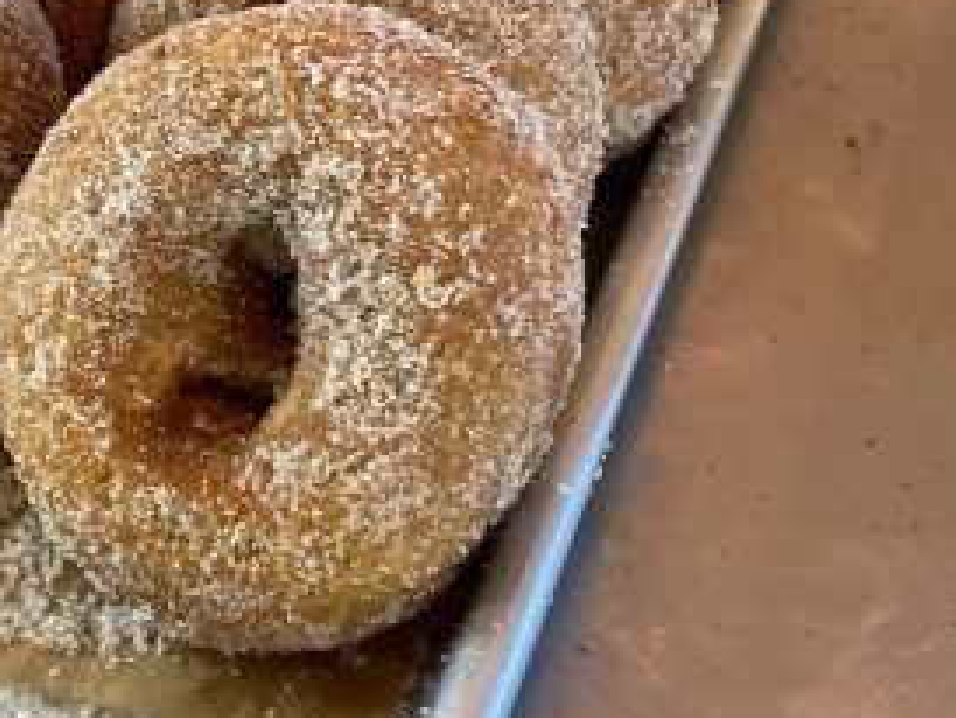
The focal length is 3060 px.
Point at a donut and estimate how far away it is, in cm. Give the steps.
Pixel: (292, 362)
Opposite edges: (180, 628), (390, 19)
Size in the image = √((390 − 180)² + (628 − 19)²) = 644 px
Actual size ≈ 8.3 cm
Depth = focal length × actual size ÷ size in the image = 3060 × 8.3 ÷ 644 = 39.4 cm
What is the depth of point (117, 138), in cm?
40.1
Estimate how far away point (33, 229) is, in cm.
40.6
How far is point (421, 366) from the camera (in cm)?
38.7
